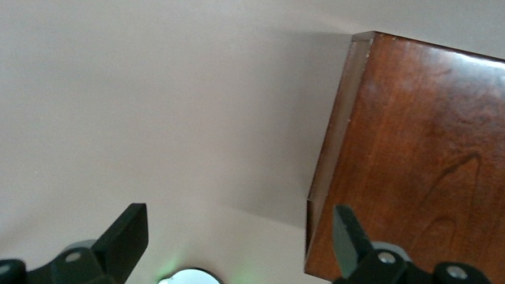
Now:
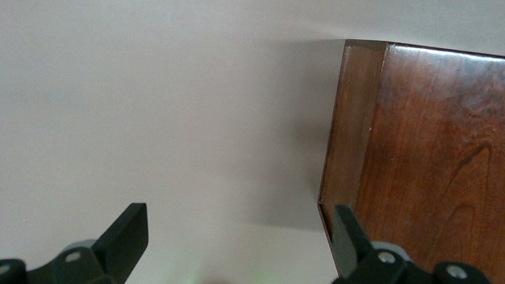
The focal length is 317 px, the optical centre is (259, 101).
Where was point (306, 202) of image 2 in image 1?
[296, 198]
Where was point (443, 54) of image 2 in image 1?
[434, 50]
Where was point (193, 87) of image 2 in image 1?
[197, 67]
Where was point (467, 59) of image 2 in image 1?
[461, 59]
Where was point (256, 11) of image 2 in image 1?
out of view
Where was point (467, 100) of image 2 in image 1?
[457, 103]
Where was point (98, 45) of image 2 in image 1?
[117, 17]
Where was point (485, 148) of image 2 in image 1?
[474, 159]
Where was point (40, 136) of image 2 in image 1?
[58, 97]
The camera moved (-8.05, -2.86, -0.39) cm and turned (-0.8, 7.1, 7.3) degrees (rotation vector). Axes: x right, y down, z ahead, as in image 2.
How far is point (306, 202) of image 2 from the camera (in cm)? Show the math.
In image 1: (296, 198)
Lens distortion: small
Without the rotation = (296, 198) rotated by (0.8, -7.1, -7.3) degrees = (268, 189)
Shift in x = 268 − 306 = -38 px
Pixels from centre = 268 − 259 = 9 px
Depth = (focal length × move right − pixels from centre × move ahead) / shift = (317 × (-8.05) − 9 × (-0.39)) / (-38) = (-2551.85 − (-3.51)) / (-38) = -2548.34 / (-38) = 67.1 cm
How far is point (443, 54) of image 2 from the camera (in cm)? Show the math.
In image 1: (434, 50)
Lens distortion: small
Without the rotation = (434, 50) rotated by (0.8, -7.1, -7.3) degrees = (379, 30)
Shift in x = 379 − 443 = -64 px
Pixels from centre = 379 − 259 = 120 px
Depth = (focal length × move right − pixels from centre × move ahead) / shift = (317 × (-8.05) − 120 × (-0.39)) / (-64) = (-2551.85 − (-46.8)) / (-64) = -2505.05 / (-64) = 39.1 cm
